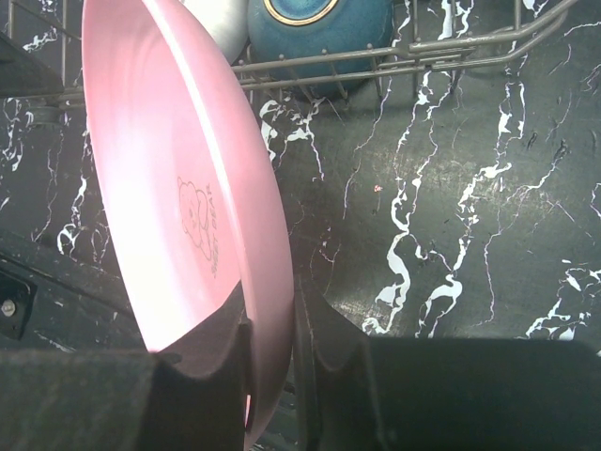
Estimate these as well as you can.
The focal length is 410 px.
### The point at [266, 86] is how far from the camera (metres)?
Roughly 0.347 m.

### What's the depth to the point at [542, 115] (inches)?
Roughly 12.6 in.

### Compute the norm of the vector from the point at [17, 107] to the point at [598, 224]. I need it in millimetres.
Roughly 594 mm.

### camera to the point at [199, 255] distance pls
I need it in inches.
Roughly 8.1 in.

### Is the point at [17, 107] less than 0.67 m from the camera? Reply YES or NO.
YES.

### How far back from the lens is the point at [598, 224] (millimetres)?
Roughly 308 mm.

